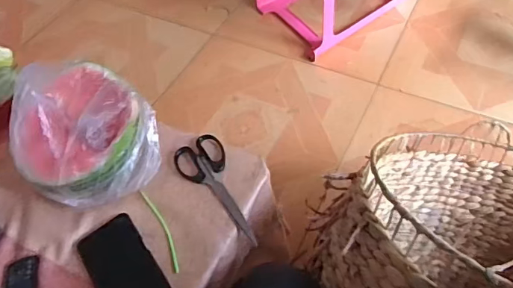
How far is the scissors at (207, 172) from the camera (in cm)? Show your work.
Opposite edges: (173, 156), (257, 240)
Real span parallel to the image plane ≈ 17.8 cm
Span in pixels = √((257 - 173)² + (240 - 156)²) = 119 px
Focal length ≈ 440 px
Depth = focal length × real span / span in pixels = 440 × 17.8 / 119 = 65.8 cm
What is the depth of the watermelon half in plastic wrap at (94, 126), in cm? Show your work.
Opposite edges: (9, 134), (158, 134)
Real span parallel to the image plane ≈ 20.9 cm
Span in pixels = 158 - 9 = 149 px
Depth = focal length × real span / span in pixels = 440 × 20.9 / 149 = 61.7 cm
